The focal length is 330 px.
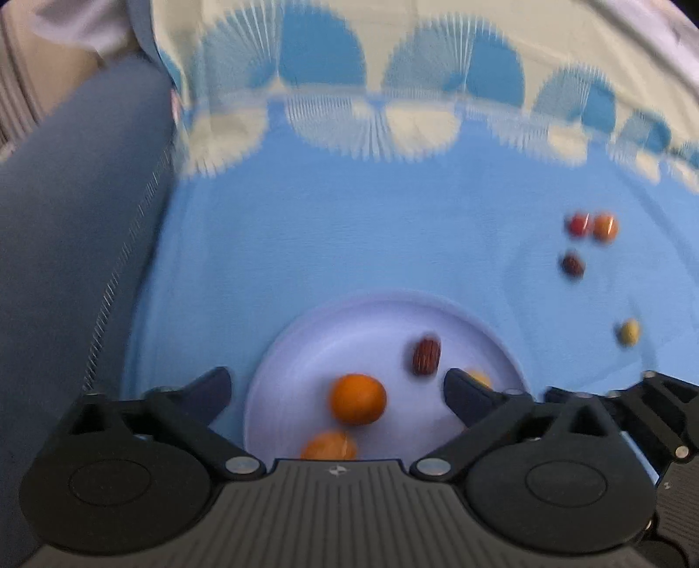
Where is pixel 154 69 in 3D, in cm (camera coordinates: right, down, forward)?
(-26.6, -31.7, 32.5)

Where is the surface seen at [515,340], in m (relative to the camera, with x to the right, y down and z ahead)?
(0.149, 0.042, 0.246)

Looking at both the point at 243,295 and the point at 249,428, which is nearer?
the point at 249,428

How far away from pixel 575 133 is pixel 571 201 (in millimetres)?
263

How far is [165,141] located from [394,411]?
0.41 meters

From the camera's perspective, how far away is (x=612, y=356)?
0.23 meters

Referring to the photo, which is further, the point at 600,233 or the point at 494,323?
the point at 600,233

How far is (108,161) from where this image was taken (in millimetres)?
229

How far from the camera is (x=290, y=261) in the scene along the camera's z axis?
29.2 cm

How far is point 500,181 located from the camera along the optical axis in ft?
1.20

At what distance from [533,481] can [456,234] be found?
0.29 m

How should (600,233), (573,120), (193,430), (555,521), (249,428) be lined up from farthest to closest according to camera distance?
1. (573,120)
2. (600,233)
3. (249,428)
4. (193,430)
5. (555,521)

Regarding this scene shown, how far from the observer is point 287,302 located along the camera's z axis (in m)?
0.27

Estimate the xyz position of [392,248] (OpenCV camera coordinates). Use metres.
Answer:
(0.049, -0.040, 0.303)

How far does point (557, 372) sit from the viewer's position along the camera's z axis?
22.5 cm

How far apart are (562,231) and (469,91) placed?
0.968ft

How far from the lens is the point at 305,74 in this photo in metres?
0.40

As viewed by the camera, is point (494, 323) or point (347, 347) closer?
point (347, 347)

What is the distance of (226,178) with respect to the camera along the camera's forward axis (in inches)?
14.40

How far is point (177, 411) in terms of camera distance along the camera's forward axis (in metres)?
0.08

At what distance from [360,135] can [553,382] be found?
1.238 ft

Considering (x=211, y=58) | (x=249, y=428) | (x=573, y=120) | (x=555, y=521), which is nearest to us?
(x=555, y=521)

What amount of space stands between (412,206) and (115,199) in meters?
0.30
